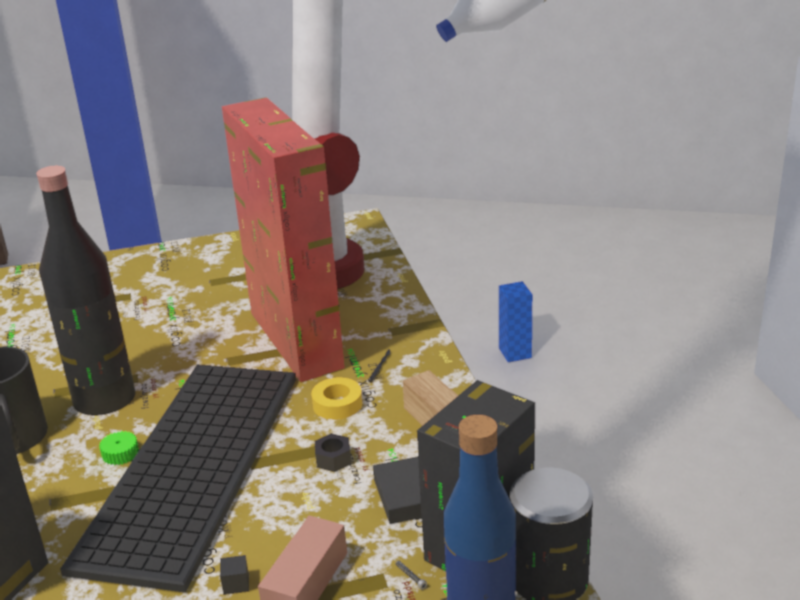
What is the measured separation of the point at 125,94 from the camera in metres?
2.647

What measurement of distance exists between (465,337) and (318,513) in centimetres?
188.1

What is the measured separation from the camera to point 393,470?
44.73 inches

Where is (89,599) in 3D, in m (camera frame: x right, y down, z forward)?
(-0.297, 0.287, 1.027)

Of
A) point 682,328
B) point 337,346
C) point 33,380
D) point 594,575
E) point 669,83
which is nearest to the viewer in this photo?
point 33,380

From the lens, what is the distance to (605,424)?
8.550 feet

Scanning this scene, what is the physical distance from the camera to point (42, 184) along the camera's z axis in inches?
45.56

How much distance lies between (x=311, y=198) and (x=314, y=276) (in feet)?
0.326

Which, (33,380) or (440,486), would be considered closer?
(440,486)

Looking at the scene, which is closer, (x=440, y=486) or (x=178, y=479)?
(x=440, y=486)

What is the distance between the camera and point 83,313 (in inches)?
47.76

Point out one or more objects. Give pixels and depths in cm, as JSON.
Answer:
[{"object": "bolt", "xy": [414, 577], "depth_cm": 102.0}]

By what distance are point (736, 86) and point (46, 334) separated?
2512mm

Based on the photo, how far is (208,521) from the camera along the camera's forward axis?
1.093 metres

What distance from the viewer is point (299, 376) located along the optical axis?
1.318 m

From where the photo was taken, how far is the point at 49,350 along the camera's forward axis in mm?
1415

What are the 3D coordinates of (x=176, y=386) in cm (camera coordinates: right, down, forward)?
(-27.6, 10.7, 132.8)

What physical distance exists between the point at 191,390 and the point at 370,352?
0.232 m
